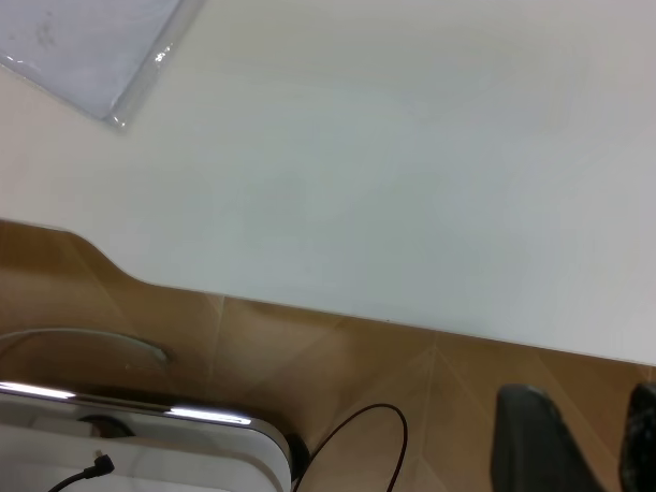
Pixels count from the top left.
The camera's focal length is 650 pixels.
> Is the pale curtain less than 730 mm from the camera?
no pale curtain in this image
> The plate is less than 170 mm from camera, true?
no plate visible
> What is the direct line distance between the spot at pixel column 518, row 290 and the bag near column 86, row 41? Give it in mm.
317 mm
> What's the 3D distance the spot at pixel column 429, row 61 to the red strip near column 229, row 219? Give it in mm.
not in the image
